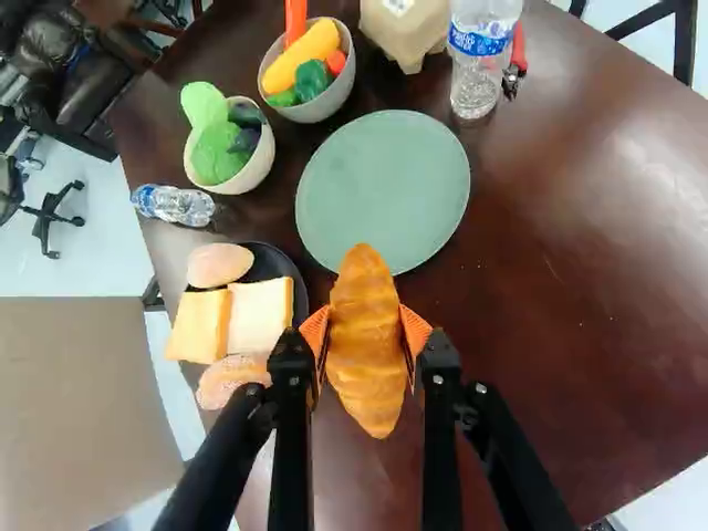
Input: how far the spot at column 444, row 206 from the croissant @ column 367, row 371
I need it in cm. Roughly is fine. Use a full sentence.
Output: The 3D distance between the spot at column 444, row 206 and the croissant @ column 367, row 371 comes to 26 centimetres.
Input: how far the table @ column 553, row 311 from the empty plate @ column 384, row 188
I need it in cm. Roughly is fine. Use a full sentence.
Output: The 3D distance between the table @ column 553, row 311 and the empty plate @ column 384, row 188 comes to 26 centimetres.
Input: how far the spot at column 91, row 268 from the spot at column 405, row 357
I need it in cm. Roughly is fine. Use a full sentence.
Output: The 3D distance between the spot at column 91, row 268 and the spot at column 405, row 357 comes to 254 centimetres.
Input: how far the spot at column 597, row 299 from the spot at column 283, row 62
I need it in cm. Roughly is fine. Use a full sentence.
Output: The 3D distance between the spot at column 597, row 299 and the spot at column 283, row 62 comes to 53 centimetres.
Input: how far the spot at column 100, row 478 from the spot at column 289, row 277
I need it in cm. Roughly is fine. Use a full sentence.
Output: The 3D distance between the spot at column 100, row 478 and the spot at column 289, row 277 comes to 53 centimetres.
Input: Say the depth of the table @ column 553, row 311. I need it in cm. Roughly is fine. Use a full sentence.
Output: The table @ column 553, row 311 lies at roughly 29 centimetres from the camera.
